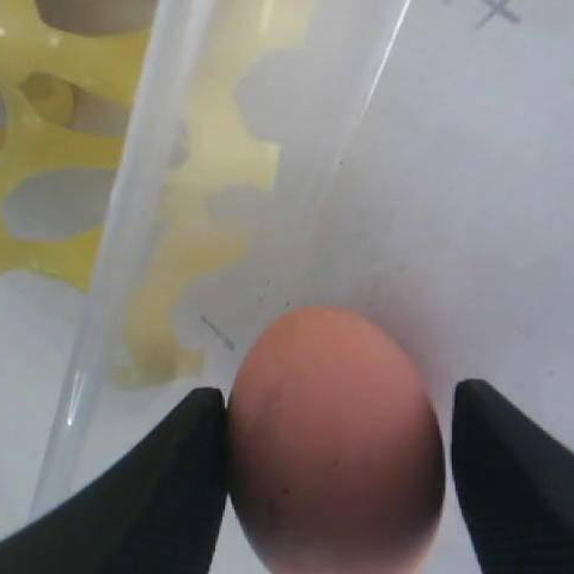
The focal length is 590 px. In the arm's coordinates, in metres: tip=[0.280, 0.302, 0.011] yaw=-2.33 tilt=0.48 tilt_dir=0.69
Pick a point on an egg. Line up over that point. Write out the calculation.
Egg: at (335, 437)
Going straight down, the gripper lands at: (338, 428)
Error right in the picture ≈ 0.008 m
Error up in the picture ≈ 0.010 m
Picture right, in the arm's axes = (cos(yaw), sin(yaw)) = (cos(-2.33), sin(-2.33)) = (-0.688, -0.725)
Picture up, in the arm's axes = (-sin(yaw), cos(yaw)) = (0.725, -0.688)
Move = error right · picture right + error up · picture up = 0.008 · (-0.688, -0.725) + 0.010 · (0.725, -0.688) = (0.002, -0.013) m
Target = tip + move = (0.280, 0.302) + (0.002, -0.013) = (0.282, 0.289) m
Distance to move = √(0.002² + (-0.013)²) = 0.013 m
Already lined up (within 0.02 m)? 0.013 < 0.02, so yes
